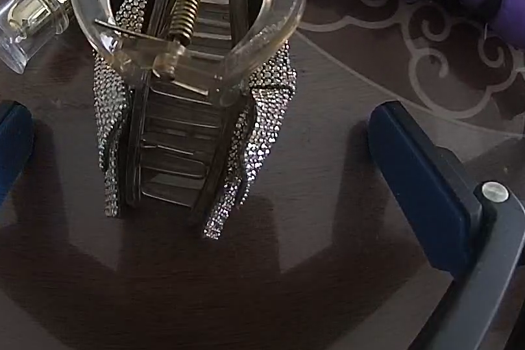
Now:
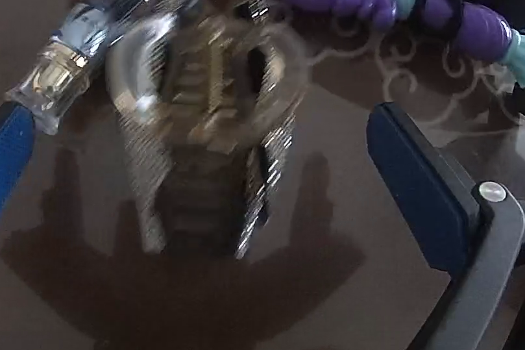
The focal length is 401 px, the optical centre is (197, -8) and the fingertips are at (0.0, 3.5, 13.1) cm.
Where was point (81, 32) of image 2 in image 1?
out of view
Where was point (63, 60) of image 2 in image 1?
out of view
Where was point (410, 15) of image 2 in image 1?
out of view
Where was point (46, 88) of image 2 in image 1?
[20, 21]
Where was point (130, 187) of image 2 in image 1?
[97, 141]
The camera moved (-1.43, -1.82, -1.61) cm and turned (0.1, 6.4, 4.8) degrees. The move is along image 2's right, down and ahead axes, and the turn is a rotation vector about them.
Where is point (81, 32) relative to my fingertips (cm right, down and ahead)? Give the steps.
Match in image 1: out of view, so can't triangulate
Estimated depth ~ 12.2 cm
Right of the camera = (x - centre x) * depth / focal length = (81 - 197) * 12.2 / 401 = -3.5 cm
Down from the camera = (y - centre y) * depth / focal length = (32 - (-8)) * 12.2 / 401 = 1.2 cm
From the fingertips = (right, down, depth) - fingertips = (-3.5, 1.2, 12.2) - (0.0, 3.5, 13.1) = (-3.5, -2.3, -0.9) cm
Between the fingers? no
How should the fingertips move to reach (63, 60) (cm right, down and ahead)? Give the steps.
Match in image 1: out of view, so can't triangulate
Estimated depth ~ 11.8 cm
Right of the camera ~ -4.1 cm
Down from the camera ~ 2.1 cm
From the fingertips = (right, down, depth) - fingertips = (-4.1, 2.1, 11.8) - (0.0, 3.5, 13.1) = (-4.1, -1.4, -1.3) cm
Between the fingers? maybe
